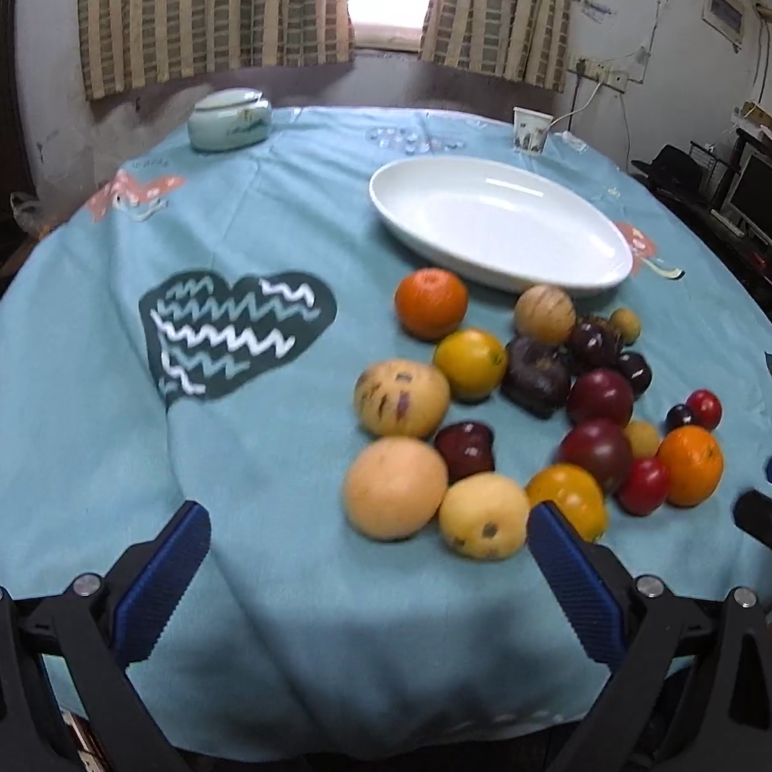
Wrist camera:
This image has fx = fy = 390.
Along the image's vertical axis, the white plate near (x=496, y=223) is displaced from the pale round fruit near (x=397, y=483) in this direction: up.
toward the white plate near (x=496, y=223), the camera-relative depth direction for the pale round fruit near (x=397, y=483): farther
